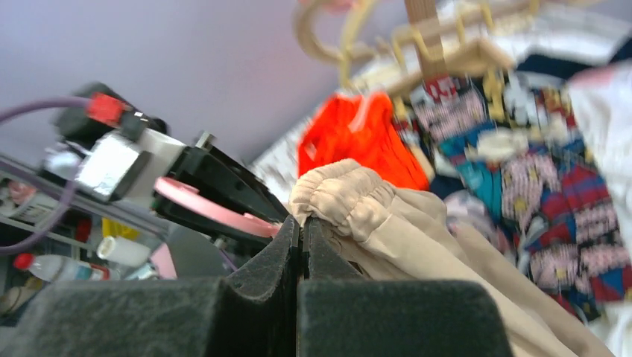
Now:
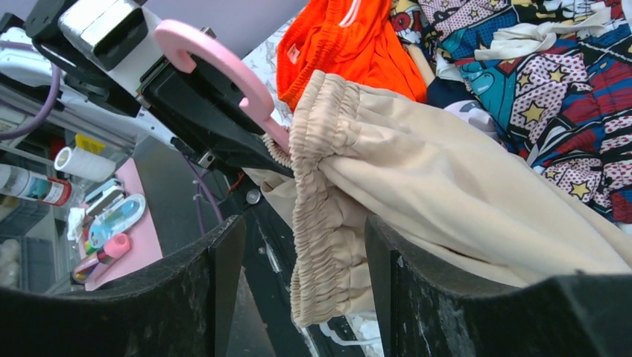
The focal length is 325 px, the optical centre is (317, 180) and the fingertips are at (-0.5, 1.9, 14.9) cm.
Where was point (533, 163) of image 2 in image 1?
[522, 248]
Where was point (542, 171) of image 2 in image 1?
[530, 255]
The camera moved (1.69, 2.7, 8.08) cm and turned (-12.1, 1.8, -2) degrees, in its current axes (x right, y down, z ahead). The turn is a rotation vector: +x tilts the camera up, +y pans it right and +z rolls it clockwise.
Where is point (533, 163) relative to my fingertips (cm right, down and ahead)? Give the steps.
Same point in image 1: (522, 248)
Lens distortion: small
Without the rotation = (522, 248) rotated by (12.1, -1.8, 2) degrees = (502, 184)
Shift in x = 502 - 533 = -31 px
Pixels from centre = 502 - 317 = 185 px
Depth = (focal length * move right - pixels from centre * move ahead) / shift = (325 * 1.69 - 185 * 8.08) / (-31) = (549.25 - 1494.8) / (-31) = -945.55 / (-31) = 30.5 cm
Right of the camera: about 20.6 cm
Down from the camera: about -1.6 cm
From the fingertips = (right, down, depth) - fingertips = (20.6, -1.6, 30.5) - (-0.5, 1.9, 14.9) = (21.1, -3.5, 15.6) cm
Would closing now pinch that exact spot? no
